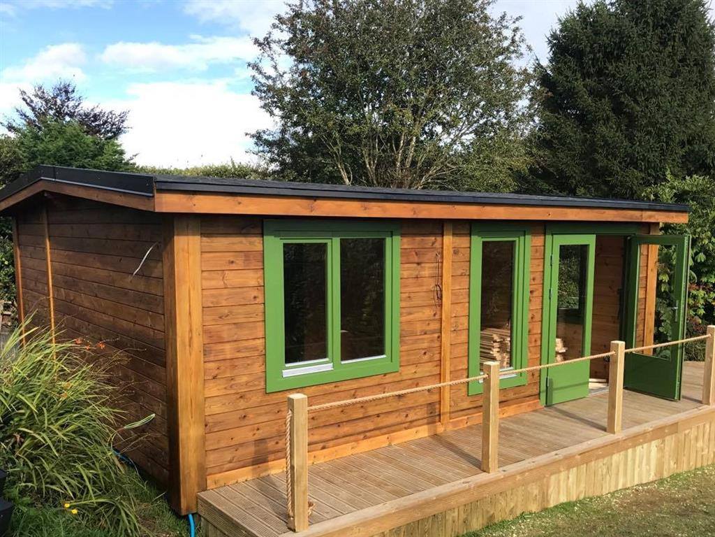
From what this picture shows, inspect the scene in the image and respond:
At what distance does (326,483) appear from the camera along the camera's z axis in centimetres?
487

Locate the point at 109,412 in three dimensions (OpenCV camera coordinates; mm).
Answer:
(-1984, 1156, 4844)

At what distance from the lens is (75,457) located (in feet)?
14.1

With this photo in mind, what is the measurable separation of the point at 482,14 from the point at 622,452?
701 inches

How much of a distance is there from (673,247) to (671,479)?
515 cm

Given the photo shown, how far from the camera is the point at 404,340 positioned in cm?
592

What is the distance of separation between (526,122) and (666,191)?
955 centimetres

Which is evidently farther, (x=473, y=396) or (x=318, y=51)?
(x=318, y=51)

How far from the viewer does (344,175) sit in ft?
63.6

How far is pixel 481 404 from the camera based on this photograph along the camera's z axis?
6.70 metres

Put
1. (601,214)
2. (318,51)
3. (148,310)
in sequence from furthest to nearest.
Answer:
1. (318,51)
2. (601,214)
3. (148,310)

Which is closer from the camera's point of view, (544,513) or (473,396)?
(544,513)

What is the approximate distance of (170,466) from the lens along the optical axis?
4684 millimetres

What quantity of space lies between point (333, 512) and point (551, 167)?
17634mm

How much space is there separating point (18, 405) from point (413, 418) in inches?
137

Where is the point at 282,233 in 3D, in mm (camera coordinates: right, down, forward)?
(-623, -293, 5016)

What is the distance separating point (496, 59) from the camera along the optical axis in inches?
816

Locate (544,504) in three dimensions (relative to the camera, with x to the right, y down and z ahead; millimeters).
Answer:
(1687, 2120, 5438)

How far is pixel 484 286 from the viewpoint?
654cm

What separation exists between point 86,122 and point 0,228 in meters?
11.4

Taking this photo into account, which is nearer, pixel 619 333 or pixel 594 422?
pixel 594 422

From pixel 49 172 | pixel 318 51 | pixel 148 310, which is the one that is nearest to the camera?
pixel 148 310

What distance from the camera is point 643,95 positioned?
18984 mm
